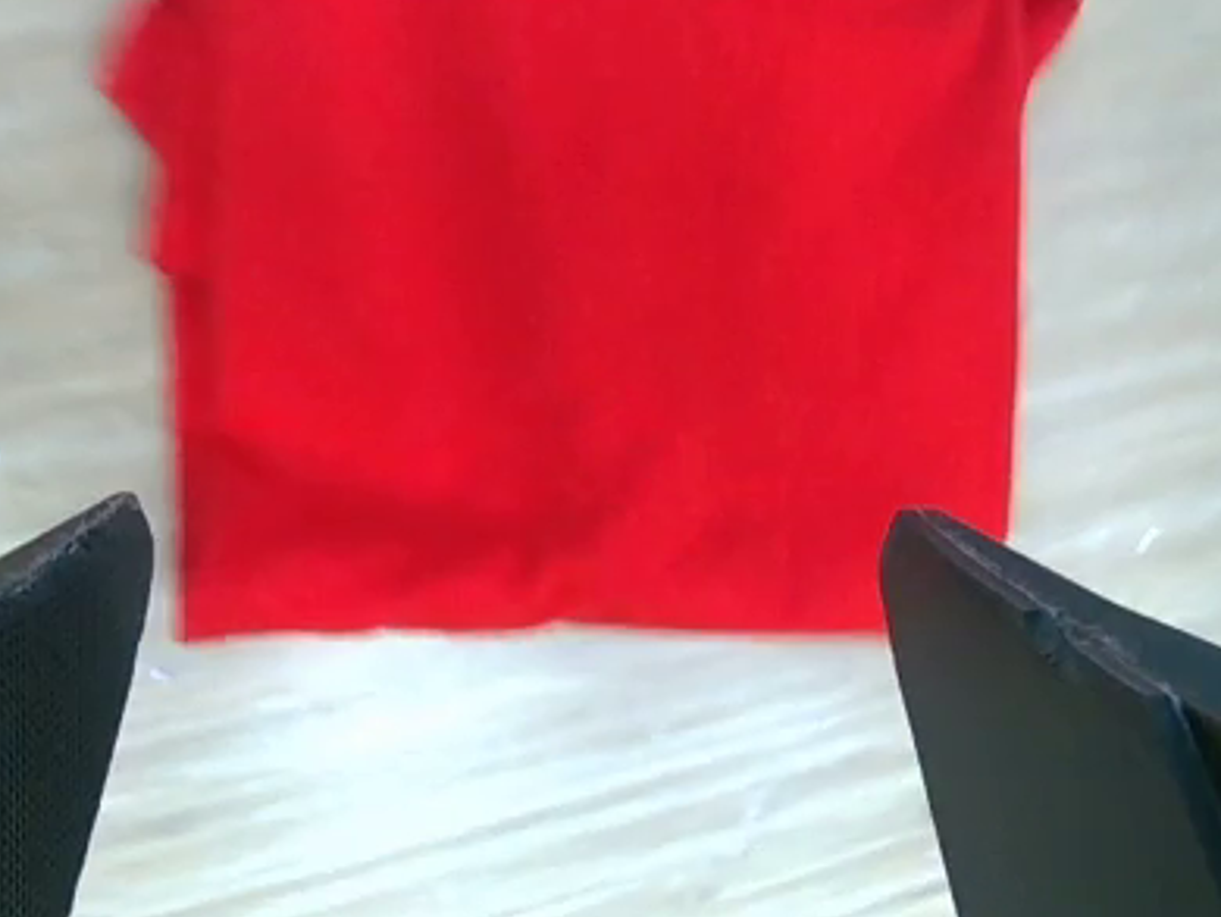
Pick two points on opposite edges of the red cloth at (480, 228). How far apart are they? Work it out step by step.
Actual size ≈ 23.5 cm
Edges: (161, 190), (1016, 293)
Apparent size = √((1016 − 161)² + (293 − 190)²) = 861 px
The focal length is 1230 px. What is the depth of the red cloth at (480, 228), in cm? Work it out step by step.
Distance = focal length × actual size / apparent size = 1230 × 23.5 / 861 = 33.6 cm
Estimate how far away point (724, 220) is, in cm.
33.6
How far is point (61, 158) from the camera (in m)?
0.323
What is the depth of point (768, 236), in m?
0.339
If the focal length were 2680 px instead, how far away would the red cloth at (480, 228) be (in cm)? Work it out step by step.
Distance = focal length × actual size / apparent size = 2680 × 23.5 / 861 = 73.1 cm
